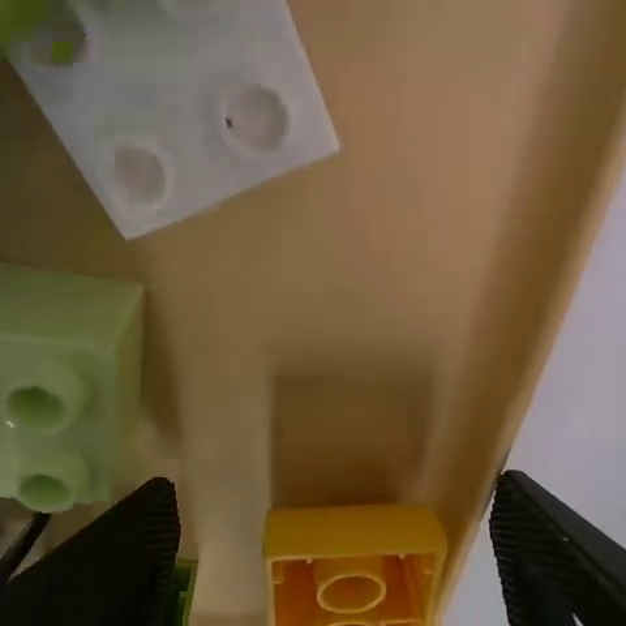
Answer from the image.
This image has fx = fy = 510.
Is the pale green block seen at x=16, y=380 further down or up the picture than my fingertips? Up.
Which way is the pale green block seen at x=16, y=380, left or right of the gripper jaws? Left.
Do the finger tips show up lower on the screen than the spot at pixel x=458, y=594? No.
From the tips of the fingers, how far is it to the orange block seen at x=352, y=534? Approx. 0.8 cm.
